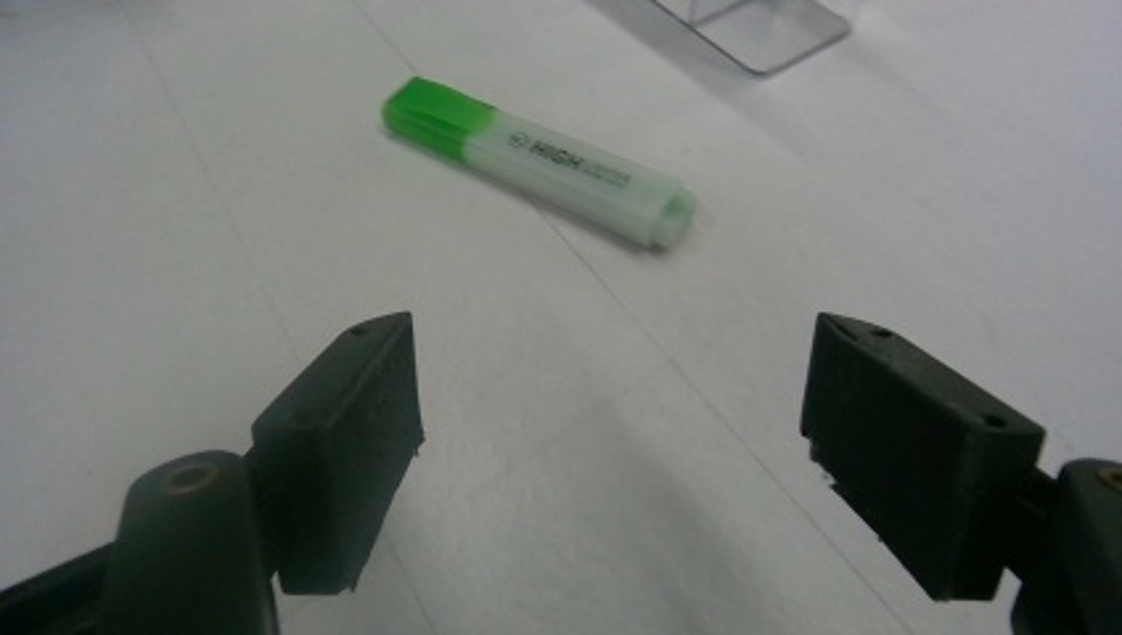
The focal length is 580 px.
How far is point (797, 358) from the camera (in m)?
0.172
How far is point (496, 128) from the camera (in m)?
0.203
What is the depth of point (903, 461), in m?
0.076
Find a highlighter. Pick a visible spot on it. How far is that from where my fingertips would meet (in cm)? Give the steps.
Where the fingertips would meet: pixel (605, 350), depth ~ 11.2 cm
Highlighter: pixel (625, 197), depth ~ 18.5 cm
Ahead = object depth - fingertip depth = 18.5 - 11.2 = 7.3 cm
Right of the fingertips ~ 1.2 cm
Down from the fingertips ~ -4.5 cm
Straight-line distance = sqrt(ahead**2 + right**2 + down**2) = sqrt(7.3**2 + 1.2**2 + (-4.5)**2) = 8.7 cm
